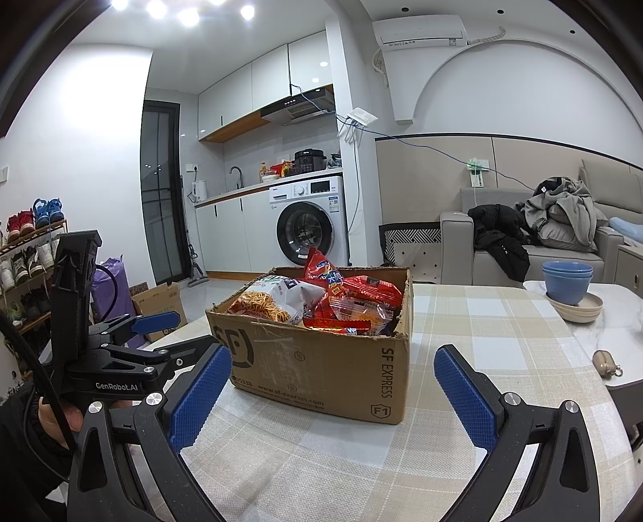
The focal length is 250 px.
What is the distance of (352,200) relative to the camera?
2.003 m

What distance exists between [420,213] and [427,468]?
255.8 centimetres

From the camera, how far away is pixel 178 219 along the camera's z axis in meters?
2.554

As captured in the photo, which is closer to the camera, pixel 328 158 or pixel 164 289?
pixel 164 289

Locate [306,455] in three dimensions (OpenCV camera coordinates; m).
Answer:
(-0.025, 0.165, 0.186)

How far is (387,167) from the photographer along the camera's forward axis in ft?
7.844

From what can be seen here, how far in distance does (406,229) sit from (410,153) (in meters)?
0.822

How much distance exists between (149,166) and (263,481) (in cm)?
315.0

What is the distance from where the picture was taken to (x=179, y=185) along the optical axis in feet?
8.037

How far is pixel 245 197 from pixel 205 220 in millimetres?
756

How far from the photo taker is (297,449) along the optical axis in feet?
0.633

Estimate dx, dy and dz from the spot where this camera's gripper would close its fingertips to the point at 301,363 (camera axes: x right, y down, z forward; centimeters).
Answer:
(-3.1, 4.2, 8.8)

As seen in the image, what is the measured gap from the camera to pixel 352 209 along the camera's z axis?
202.8 centimetres

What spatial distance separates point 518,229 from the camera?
4.797ft

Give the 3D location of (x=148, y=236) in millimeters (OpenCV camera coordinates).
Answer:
(-2107, -479, 2210)

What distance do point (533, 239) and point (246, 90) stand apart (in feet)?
10.422

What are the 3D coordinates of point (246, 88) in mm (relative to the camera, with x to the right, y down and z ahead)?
(-965, -2129, 2027)

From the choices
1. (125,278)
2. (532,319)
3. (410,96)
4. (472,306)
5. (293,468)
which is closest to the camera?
(293,468)

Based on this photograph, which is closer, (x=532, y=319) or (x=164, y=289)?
(x=532, y=319)

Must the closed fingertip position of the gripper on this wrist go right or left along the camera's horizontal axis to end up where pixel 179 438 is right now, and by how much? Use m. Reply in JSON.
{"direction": "left", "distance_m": 0.052}

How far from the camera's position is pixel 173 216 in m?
2.489

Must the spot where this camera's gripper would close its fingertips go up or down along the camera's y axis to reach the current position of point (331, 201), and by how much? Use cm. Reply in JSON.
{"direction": "up", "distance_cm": 65.6}

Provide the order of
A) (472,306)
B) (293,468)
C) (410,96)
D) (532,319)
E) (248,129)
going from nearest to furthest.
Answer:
1. (293,468)
2. (532,319)
3. (472,306)
4. (410,96)
5. (248,129)

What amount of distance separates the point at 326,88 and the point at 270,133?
105.9 cm

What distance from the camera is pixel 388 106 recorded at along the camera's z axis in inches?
81.45

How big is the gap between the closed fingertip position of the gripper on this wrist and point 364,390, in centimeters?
10.3

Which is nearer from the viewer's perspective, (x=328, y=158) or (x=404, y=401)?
(x=404, y=401)
